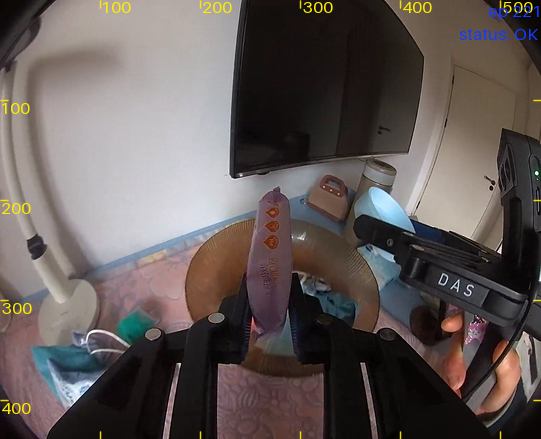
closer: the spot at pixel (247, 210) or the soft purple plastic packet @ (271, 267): the soft purple plastic packet @ (271, 267)
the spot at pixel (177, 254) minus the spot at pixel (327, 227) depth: -13.6cm
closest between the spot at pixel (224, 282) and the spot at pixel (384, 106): the spot at pixel (224, 282)
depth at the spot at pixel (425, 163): 164.6cm
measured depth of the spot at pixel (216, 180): 41.9cm
